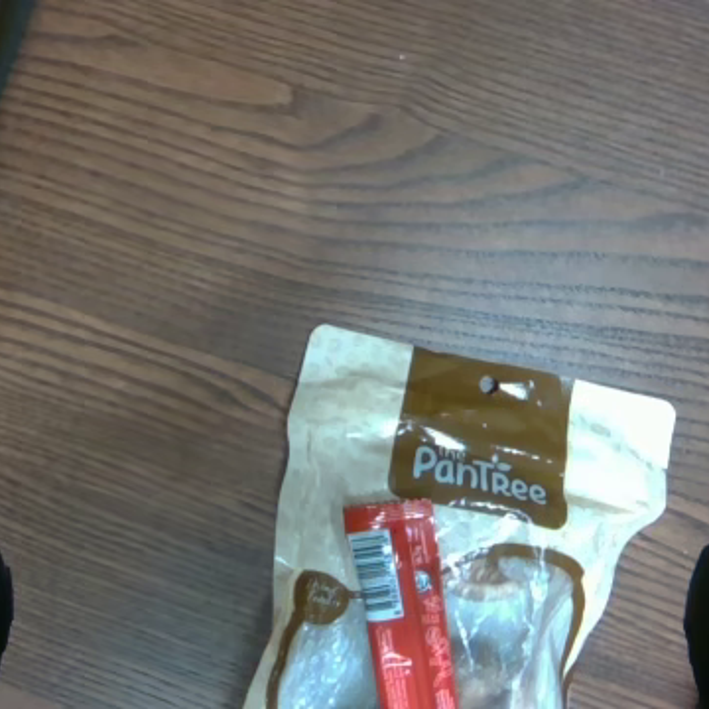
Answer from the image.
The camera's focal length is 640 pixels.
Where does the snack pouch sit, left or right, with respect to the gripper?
right
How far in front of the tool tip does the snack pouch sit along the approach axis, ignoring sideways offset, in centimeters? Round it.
14 centimeters
